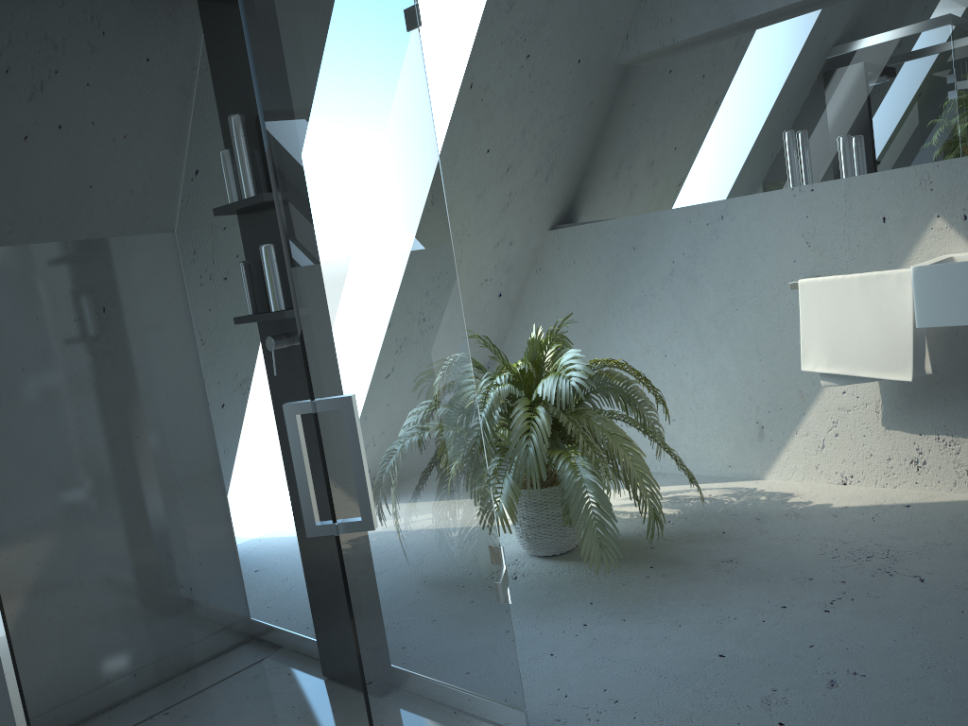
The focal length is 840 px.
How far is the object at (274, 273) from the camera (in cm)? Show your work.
Edges: (266, 243), (278, 311)
Real span ≈ 17.9 cm
Apparent span = sqrt((278 - 266)^2 + (311 - 243)^2) = 69 px
Distance = focal length * real span / apparent span = 840 * 17.9 / 69 = 217.9 cm
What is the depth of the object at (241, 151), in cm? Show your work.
Edges: (233, 113), (250, 197)
Real span ≈ 22.0 cm
Apparent span = sqrt((250 - 233)^2 + (197 - 113)^2) = 86 px
Distance = focal length * real span / apparent span = 840 * 22.0 / 86 = 214.9 cm
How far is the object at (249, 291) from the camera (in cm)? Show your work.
Edges: (243, 260), (253, 314)
Real span ≈ 14.8 cm
Apparent span = sqrt((253 - 243)^2 + (314 - 260)^2) = 55 px
Distance = focal length * real span / apparent span = 840 * 14.8 / 55 = 226.0 cm
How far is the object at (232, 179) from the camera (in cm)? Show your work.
Edges: (224, 149), (235, 202)
Real span ≈ 14.4 cm
Apparent span = sqrt((235 - 224)^2 + (202 - 149)^2) = 54 px
Distance = focal length * real span / apparent span = 840 * 14.4 / 54 = 224.0 cm
